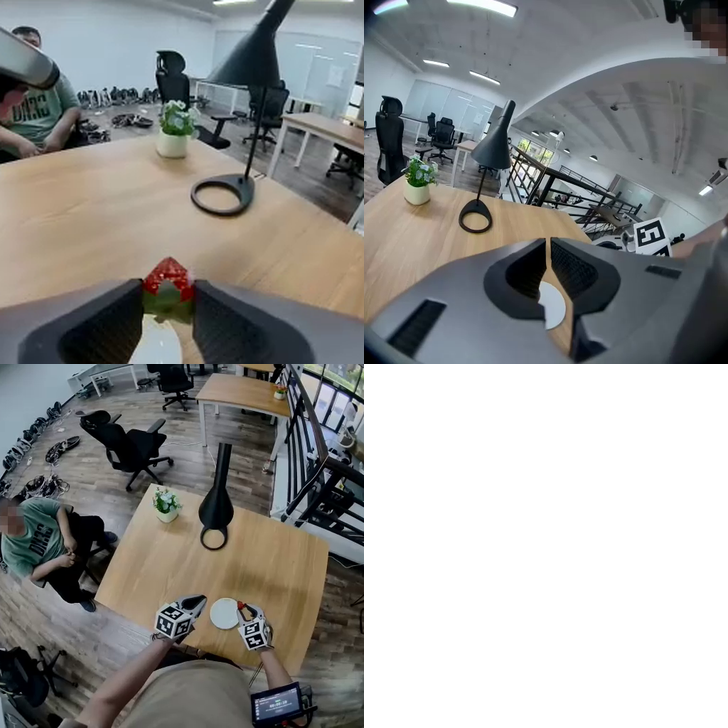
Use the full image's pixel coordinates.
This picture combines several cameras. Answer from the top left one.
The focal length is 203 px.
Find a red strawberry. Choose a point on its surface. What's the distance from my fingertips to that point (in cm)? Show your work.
Where the fingertips would meet: pixel (158, 279), depth ≈ 10.7 cm
Red strawberry: pixel (167, 274), depth ≈ 9.8 cm
Ahead = object depth - fingertip depth = 9.8 - 10.7 = -0.9 cm
Right of the fingertips ≈ 0.5 cm
Down from the fingertips ≈ -0.7 cm
Straight-line distance = √(ahead² + right² + down²) = √((-0.9)² + 0.5² + (-0.7)²) = 1.2 cm
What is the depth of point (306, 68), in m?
3.879
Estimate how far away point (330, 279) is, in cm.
30.9
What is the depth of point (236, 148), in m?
2.970
